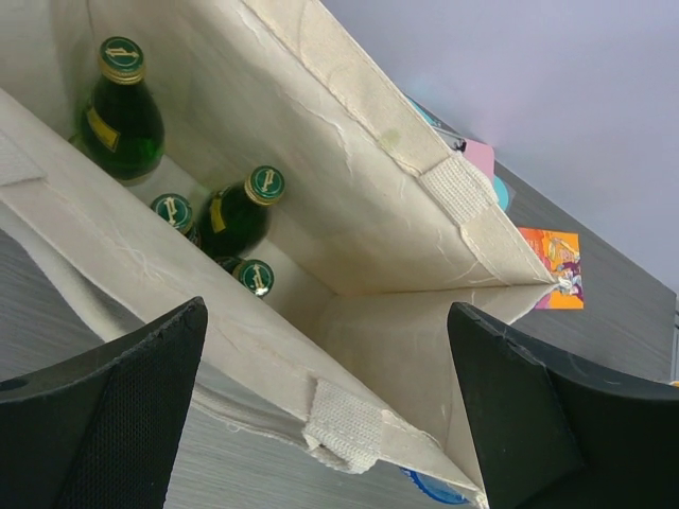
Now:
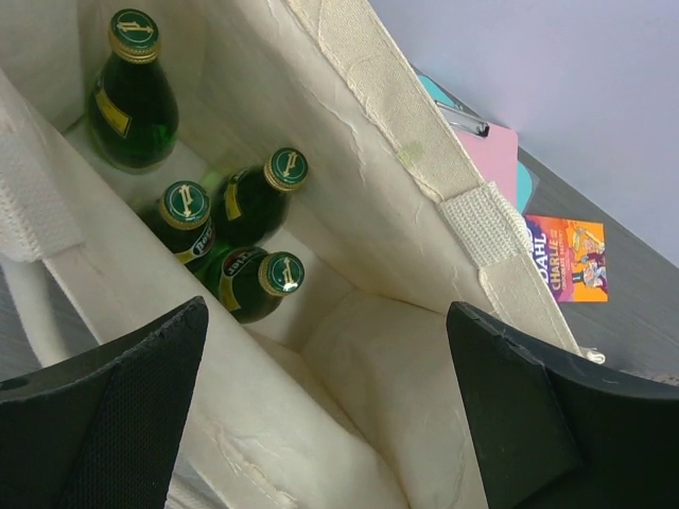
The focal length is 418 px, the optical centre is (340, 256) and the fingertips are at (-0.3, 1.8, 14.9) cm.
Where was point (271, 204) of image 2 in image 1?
[252, 217]
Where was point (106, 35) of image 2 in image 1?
[96, 61]
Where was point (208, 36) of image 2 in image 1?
[194, 66]
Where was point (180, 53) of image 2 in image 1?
[167, 79]
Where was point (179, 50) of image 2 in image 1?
[166, 77]
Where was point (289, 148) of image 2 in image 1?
[266, 166]
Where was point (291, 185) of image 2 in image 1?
[269, 199]
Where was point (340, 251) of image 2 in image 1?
[323, 255]
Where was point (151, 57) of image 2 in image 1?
[136, 79]
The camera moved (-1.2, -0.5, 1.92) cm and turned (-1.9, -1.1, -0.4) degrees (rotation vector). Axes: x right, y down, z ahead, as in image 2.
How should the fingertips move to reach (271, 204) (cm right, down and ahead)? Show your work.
In image 1: (252, 217)
Lens distortion: small, but the shift is too small to rely on once the turn is undone
Depth by eye ≈ 31.7 cm
Right of the camera = (x - centre x) × depth / focal length = (271 - 340) × 31.7 / 418 = -5.2 cm
Down from the camera = (y - centre y) × depth / focal length = (204 - 256) × 31.7 / 418 = -3.9 cm
From the fingertips = (right, down, depth) - fingertips = (-5.2, -3.9, 31.7) - (-0.3, 1.8, 14.9) = (-4.9, -5.7, 16.8) cm
Between the fingers? no
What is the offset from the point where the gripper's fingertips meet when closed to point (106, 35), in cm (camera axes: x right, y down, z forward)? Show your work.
In image 1: (96, 61)
Lens distortion: small
Corrected for the turn = (96, 61) rotated by (1.9, 1.1, 0.4) degrees = (104, 44)
Disparity in y = 44 - 35 = 9 px, too small to triangulate
Depth by eye ≈ 26.3 cm
Right of the camera ≈ -15.0 cm
Down from the camera ≈ -14.1 cm
From the fingertips = (right, down, depth) - fingertips = (-15.0, -14.1, 26.3) - (-0.3, 1.8, 14.9) = (-14.7, -15.9, 11.4) cm
Between the fingers? no
